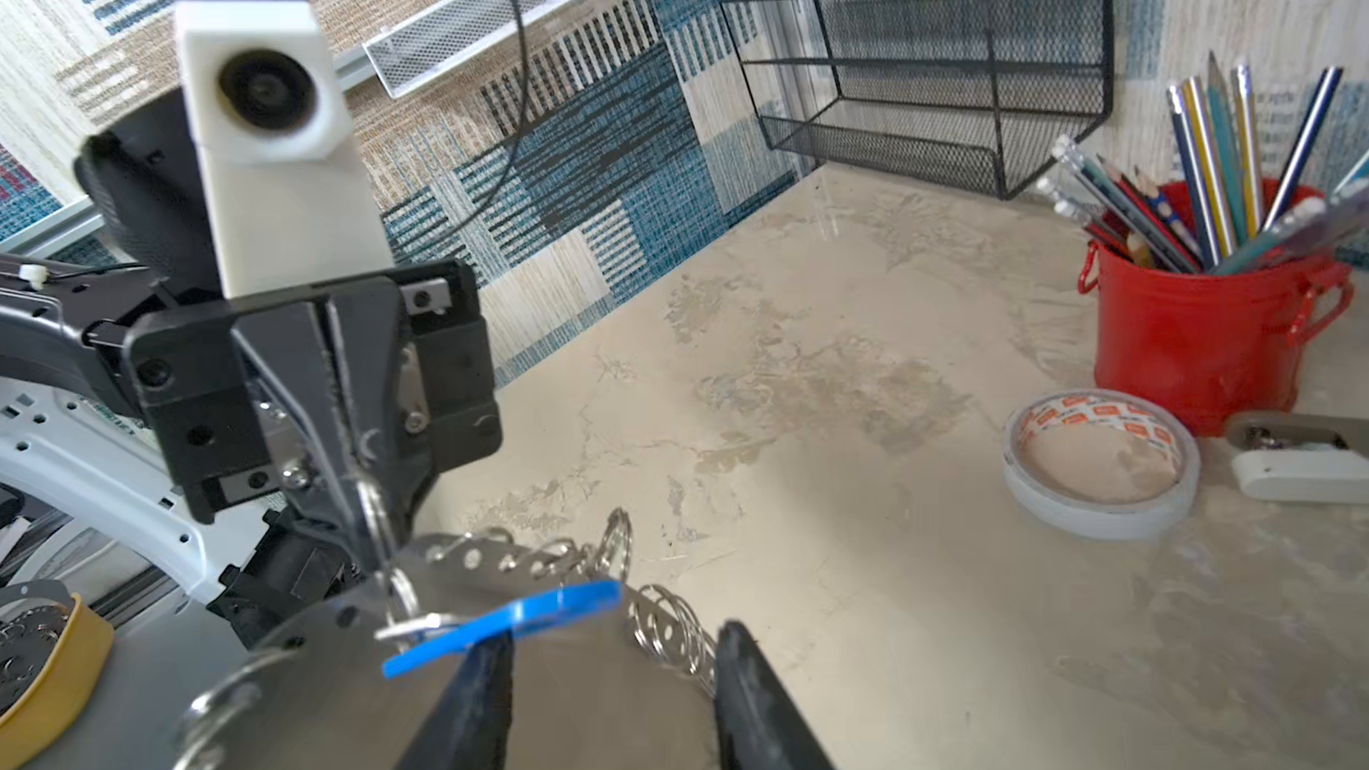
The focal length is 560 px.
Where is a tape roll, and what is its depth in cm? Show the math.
Location: (1091, 407)
Opposite edges: (1101, 389), (1101, 539)
Size in pixels = 539 - 389 = 150 px
Real size ≈ 9.4 cm
Depth = focal length × real size / size in pixels = 560 × 9.4 / 150 = 35.1 cm
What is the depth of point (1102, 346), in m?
0.373
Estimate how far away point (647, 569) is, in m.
0.443
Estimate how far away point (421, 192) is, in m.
0.691
